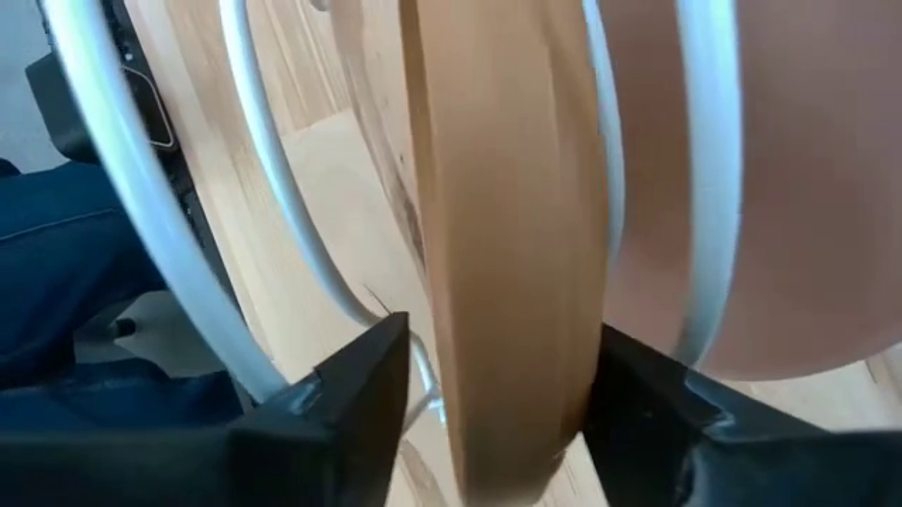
Question: Move the jaws to point at the brown plate at (493, 211): how far each way?
Options: left 0.005 m; up 0.039 m | left 0.005 m; down 0.039 m
Answer: left 0.005 m; up 0.039 m

Question: I want to know how far the brown plate at (493, 211) is from the camera.
Options: 0.006 m | 0.061 m | 0.013 m | 0.028 m
Answer: 0.061 m

